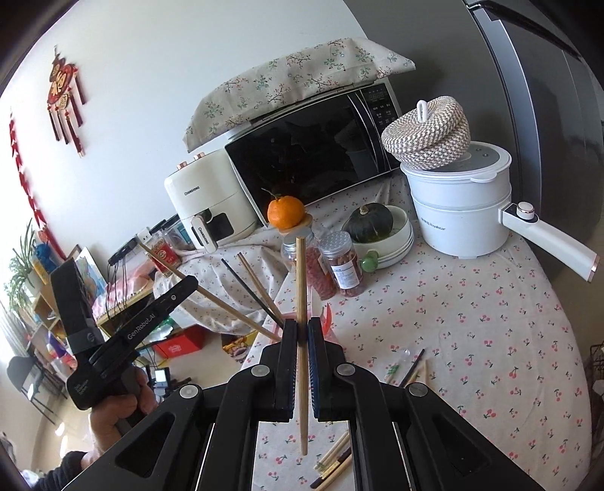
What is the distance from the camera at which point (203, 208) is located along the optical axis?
2.038ft

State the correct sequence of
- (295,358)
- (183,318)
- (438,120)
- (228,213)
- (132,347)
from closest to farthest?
(295,358)
(132,347)
(438,120)
(228,213)
(183,318)

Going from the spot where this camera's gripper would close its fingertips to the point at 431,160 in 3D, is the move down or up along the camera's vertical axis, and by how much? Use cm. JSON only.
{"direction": "up", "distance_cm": 20.2}

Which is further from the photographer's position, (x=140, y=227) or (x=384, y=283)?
(x=140, y=227)

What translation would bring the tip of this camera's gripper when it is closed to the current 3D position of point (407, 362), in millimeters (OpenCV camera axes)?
(148, 103, 163)

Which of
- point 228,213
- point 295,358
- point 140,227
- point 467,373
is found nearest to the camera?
point 295,358

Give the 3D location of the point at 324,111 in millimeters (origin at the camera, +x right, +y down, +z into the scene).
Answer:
(49, -368, 468)

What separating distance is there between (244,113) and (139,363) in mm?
1204

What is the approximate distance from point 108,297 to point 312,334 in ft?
3.87

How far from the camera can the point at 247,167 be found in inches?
20.69

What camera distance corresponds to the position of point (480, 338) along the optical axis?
0.833 feet

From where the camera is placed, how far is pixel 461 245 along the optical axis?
0.35 m

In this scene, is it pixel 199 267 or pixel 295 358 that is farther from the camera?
pixel 199 267

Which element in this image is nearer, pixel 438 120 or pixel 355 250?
pixel 438 120

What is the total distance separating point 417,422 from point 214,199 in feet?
2.23

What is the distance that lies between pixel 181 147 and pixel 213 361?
91.1 centimetres

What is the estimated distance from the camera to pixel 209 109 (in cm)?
41.3

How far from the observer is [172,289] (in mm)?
206

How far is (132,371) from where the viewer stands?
0.481 feet

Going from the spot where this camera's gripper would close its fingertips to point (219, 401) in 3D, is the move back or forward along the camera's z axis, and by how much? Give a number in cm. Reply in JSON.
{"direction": "back", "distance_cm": 6.2}

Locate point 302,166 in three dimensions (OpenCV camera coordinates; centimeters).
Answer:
(-0.4, -24.7, 54.4)

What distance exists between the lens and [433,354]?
28.0 centimetres

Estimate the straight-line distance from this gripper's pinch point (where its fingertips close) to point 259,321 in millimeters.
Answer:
661

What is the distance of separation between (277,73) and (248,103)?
10.0 centimetres

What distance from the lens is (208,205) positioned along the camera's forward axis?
620 millimetres

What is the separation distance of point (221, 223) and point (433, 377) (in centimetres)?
64.4

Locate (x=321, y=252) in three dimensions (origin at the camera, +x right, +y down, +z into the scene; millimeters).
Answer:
(31, -24, 415)
